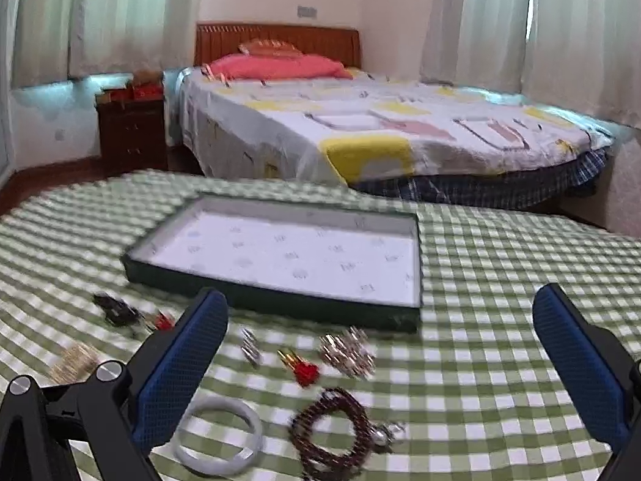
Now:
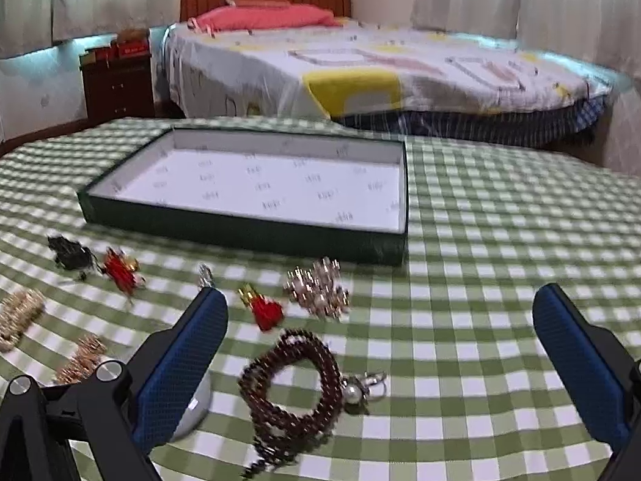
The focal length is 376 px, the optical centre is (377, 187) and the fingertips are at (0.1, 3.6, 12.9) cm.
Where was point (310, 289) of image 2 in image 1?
[341, 353]
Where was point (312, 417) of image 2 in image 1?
[349, 456]
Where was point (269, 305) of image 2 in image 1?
[308, 366]
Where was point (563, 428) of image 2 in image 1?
[547, 463]
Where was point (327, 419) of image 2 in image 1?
[360, 457]
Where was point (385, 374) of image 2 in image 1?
[405, 422]
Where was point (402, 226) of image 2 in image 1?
[416, 297]
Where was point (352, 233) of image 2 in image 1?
[374, 306]
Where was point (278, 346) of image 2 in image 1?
[319, 400]
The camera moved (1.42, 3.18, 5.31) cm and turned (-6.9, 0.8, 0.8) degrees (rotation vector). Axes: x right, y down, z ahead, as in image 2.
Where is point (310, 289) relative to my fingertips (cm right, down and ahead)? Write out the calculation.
Same point in image 1: (341, 353)
Lens distortion: small
Without the rotation = (341, 353) rotated by (6.9, -0.8, -0.8) degrees = (339, 302)
Parallax in x = 339 − 310 = 29 px
Pixels from centre = 339 − 377 = -38 px
Depth = (focal length × move right − pixels from centre × move ahead) ÷ parallax = (376 × 1.42 − (-38) × 5.31) ÷ 29 = (533.92 − (-201.78)) ÷ 29 = 735.7 ÷ 29 = 25.4 cm
Right of the camera ≈ -4.7 cm
Down from the camera ≈ 7.2 cm
From the fingertips = (right, down, depth) − fingertips = (-4.7, 7.2, 25.4) − (0.1, 3.6, 12.9) = (-4.8, 3.6, 12.5) cm
Between the fingers? no
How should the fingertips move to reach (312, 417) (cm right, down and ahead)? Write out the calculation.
Same point in image 1: (349, 456)
Lens distortion: too large to triangulate
Depth ≈ 16.4 cm
Right of the camera ≈ -3.3 cm
Down from the camera ≈ 11.7 cm
From the fingertips = (right, down, depth) − fingertips = (-3.3, 11.7, 16.4) − (0.1, 3.6, 12.9) = (-3.4, 8.1, 3.5) cm
Between the fingers? no
